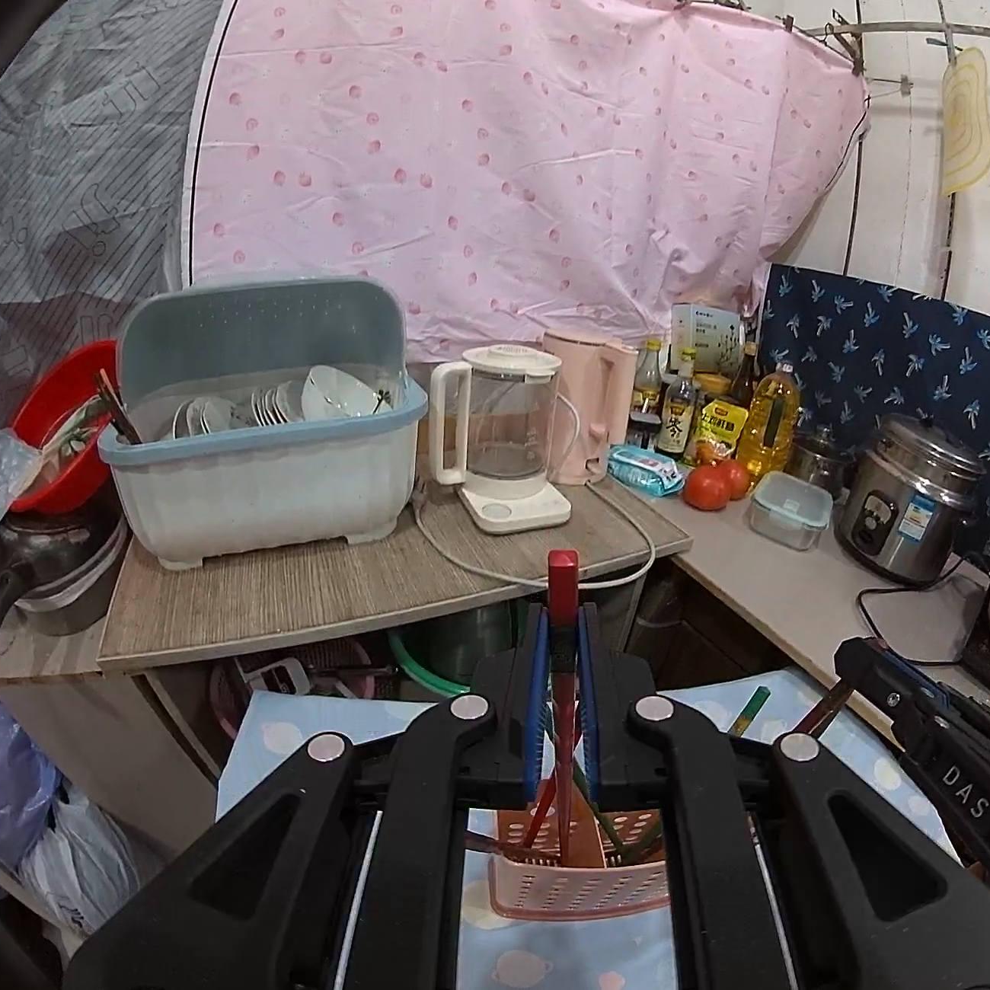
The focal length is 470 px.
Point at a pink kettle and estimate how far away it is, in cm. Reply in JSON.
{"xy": [597, 365], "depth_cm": 69.0}
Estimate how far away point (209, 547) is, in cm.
42.9
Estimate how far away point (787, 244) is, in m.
1.049
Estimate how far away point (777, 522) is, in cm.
73.2
